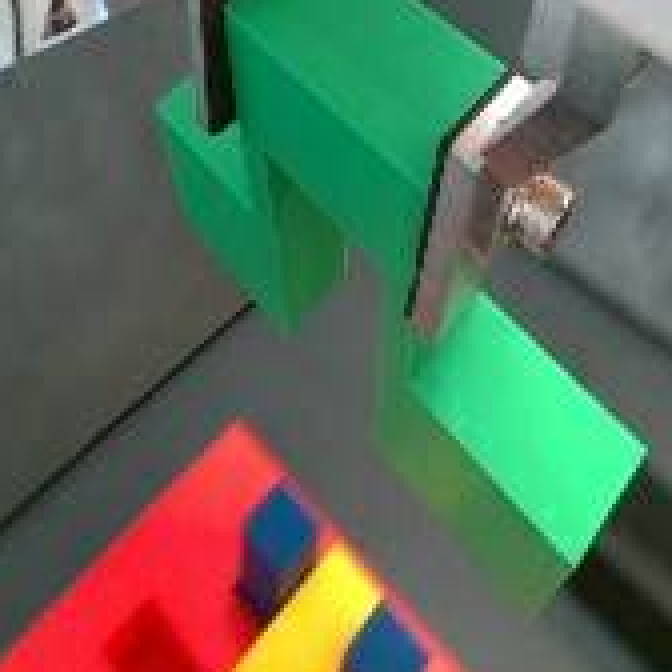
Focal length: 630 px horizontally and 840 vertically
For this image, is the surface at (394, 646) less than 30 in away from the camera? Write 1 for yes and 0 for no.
1
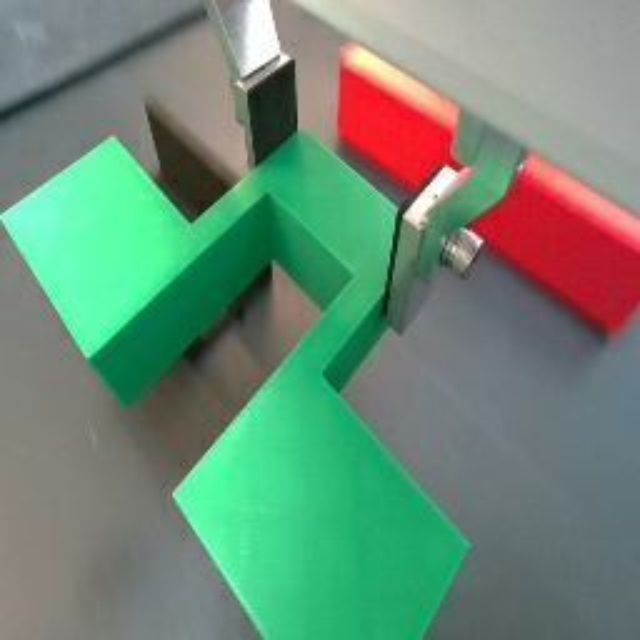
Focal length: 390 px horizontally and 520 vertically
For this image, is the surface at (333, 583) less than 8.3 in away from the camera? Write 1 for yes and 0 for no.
1
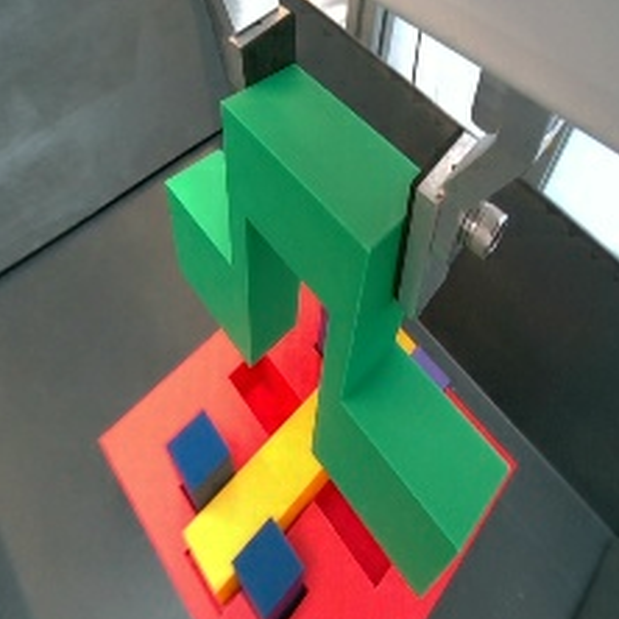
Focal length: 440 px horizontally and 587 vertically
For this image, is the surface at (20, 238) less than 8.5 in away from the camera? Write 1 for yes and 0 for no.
0
